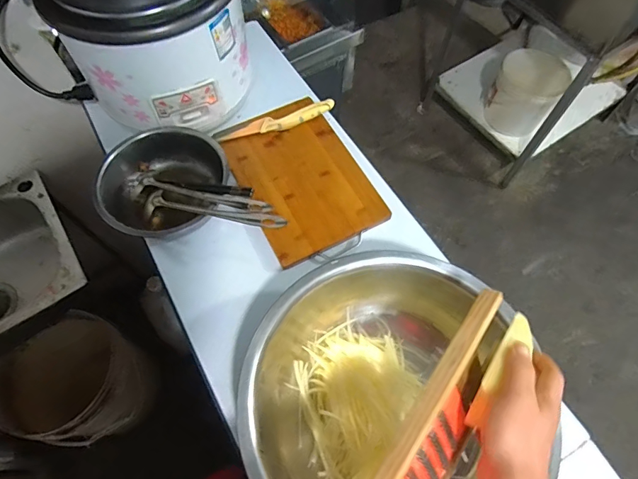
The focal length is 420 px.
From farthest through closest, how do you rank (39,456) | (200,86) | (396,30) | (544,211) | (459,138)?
(396,30)
(459,138)
(544,211)
(39,456)
(200,86)

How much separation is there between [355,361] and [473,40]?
1994 mm

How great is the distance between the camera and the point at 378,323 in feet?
1.98

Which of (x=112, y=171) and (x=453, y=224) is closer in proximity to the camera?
(x=112, y=171)

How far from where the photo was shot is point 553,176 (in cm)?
175.0

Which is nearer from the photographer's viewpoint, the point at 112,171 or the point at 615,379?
the point at 112,171

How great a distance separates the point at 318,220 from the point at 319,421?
0.30 meters

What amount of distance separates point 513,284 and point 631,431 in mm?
601

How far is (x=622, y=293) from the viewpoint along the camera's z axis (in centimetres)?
145.3

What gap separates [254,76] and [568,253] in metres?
1.34

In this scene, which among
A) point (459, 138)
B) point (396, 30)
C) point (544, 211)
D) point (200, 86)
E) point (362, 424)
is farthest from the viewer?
point (396, 30)

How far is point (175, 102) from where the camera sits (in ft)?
2.24

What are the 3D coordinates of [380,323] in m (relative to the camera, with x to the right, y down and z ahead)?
(0.089, 0.121, 0.602)

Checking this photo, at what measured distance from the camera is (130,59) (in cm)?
60.9

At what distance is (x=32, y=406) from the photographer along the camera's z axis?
116.3cm

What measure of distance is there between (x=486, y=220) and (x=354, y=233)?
3.936 feet

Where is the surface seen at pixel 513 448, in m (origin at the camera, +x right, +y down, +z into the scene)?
(0.156, 0.167, 0.335)

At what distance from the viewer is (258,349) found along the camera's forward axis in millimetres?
502

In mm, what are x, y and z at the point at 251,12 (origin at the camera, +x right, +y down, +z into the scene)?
(-184, -617, 1146)

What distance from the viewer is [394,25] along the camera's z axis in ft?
7.28

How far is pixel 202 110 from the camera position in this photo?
72.2 centimetres

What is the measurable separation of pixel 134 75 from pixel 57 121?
367mm

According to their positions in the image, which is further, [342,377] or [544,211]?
[544,211]
